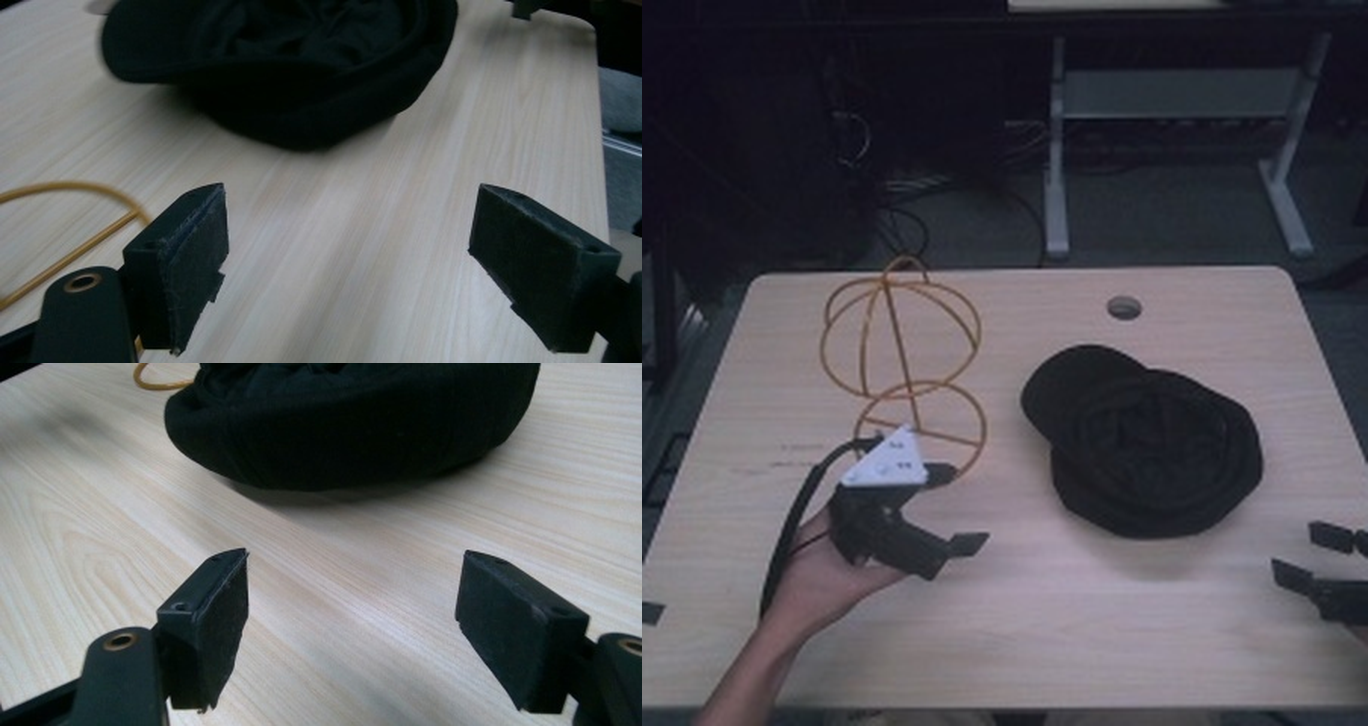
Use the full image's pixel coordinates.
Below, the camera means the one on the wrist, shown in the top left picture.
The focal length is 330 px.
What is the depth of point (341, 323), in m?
0.181
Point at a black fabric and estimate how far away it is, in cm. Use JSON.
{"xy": [303, 61], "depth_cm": 21.0}
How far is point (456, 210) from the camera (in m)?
0.227
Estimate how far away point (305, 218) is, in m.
0.219
